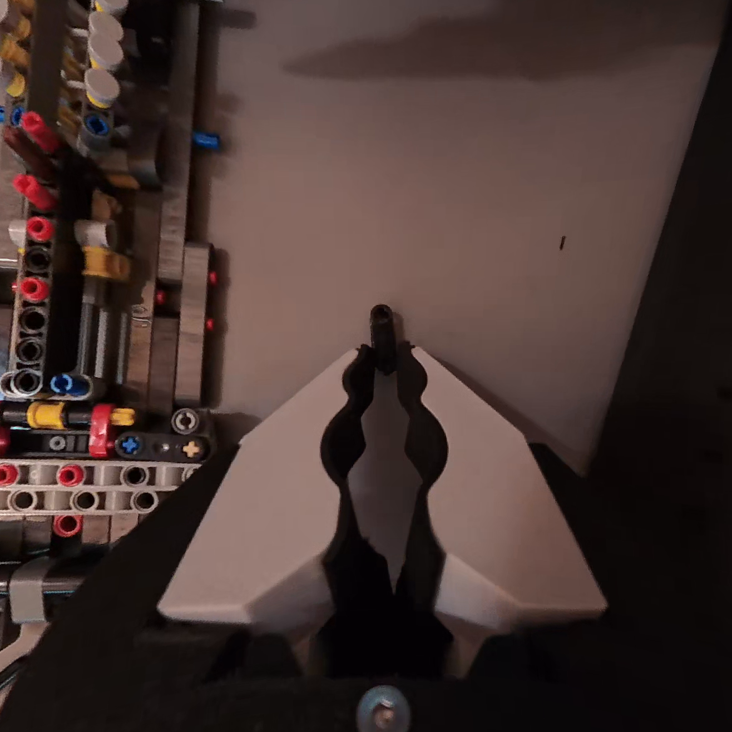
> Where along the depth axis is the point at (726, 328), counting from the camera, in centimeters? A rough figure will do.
14 cm
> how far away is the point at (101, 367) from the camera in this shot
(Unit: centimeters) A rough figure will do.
15 cm
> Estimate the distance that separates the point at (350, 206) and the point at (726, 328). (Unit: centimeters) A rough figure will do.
13 cm
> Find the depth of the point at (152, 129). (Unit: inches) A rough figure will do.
6 in
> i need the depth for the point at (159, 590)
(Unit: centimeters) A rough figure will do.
7 cm
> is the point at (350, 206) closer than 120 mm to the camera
nope
